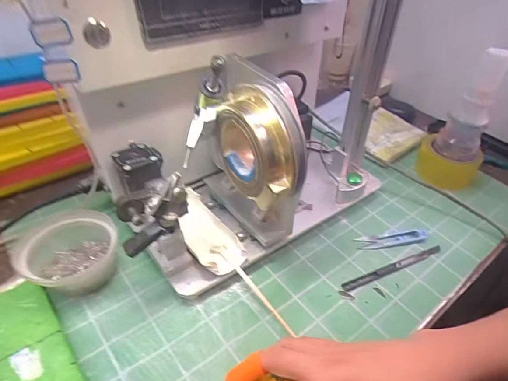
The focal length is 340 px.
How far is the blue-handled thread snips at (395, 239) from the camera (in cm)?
47.3
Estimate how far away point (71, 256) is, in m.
0.359
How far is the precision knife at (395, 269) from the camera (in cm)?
44.4
